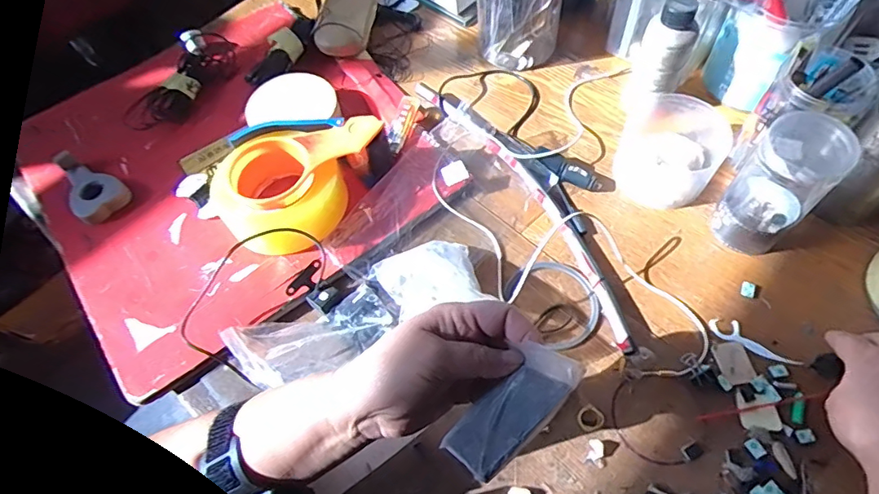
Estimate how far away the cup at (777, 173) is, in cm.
44.1
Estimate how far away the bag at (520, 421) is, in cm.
27.4
